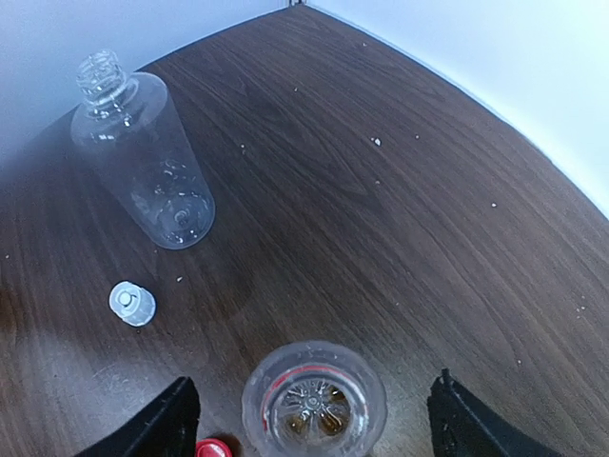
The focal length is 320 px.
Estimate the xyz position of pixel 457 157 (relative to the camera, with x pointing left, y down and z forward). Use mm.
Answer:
(-160, -75, 320)

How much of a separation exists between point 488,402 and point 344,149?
271 mm

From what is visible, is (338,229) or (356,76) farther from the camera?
(356,76)

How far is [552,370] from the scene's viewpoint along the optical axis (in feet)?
0.677

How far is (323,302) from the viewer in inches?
9.72

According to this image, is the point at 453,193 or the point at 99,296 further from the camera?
the point at 453,193

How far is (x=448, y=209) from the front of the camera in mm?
287

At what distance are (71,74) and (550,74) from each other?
68.2 centimetres

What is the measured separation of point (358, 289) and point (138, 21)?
0.521 metres

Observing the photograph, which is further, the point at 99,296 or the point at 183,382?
the point at 99,296

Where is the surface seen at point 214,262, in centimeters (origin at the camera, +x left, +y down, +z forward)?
(8.0, 3.0, 26.4)

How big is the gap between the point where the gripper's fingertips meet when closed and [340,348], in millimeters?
142

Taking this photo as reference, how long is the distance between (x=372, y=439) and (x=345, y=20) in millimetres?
586

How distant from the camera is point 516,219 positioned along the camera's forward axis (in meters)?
0.282

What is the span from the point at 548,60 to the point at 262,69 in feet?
1.215

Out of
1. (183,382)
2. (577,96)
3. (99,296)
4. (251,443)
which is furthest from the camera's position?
(577,96)

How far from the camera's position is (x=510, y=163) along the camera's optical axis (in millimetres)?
318

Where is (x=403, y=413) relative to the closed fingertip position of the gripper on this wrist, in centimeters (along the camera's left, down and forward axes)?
(-6.8, 8.2, 11.0)

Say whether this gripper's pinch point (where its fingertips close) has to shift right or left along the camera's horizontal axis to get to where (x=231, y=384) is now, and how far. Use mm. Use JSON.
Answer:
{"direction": "left", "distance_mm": 59}

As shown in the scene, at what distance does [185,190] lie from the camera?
22.2 centimetres

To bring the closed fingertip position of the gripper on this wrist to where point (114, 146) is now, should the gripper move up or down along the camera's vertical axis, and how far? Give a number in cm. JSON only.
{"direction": "up", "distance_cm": 10.1}

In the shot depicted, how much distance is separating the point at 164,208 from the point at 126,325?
10.9cm

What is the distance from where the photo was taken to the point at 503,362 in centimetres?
21.5

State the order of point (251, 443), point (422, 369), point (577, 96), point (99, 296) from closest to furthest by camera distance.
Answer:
1. point (251, 443)
2. point (422, 369)
3. point (99, 296)
4. point (577, 96)

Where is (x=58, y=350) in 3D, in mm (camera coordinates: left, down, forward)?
(229, 114, 218)

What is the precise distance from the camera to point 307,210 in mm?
288

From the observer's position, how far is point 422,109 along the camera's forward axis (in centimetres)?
35.9
